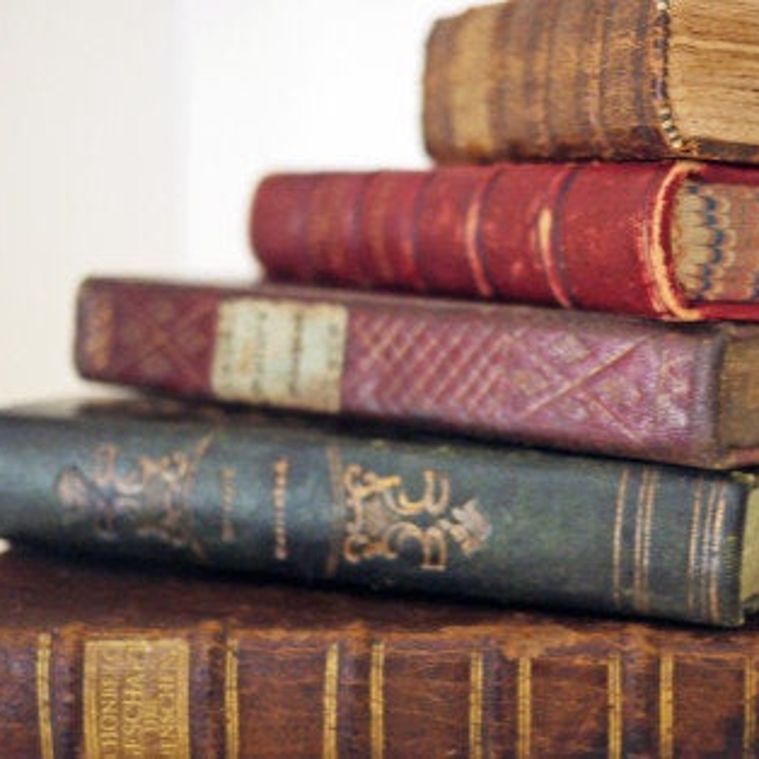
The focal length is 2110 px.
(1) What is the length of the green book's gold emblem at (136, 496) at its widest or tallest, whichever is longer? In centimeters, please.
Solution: 3.1 centimetres
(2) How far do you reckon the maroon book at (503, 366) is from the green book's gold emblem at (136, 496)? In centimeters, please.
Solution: 9.1 centimetres
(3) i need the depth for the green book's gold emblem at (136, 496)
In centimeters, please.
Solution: 48.9 centimetres
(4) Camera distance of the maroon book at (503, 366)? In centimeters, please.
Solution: 47.5 centimetres
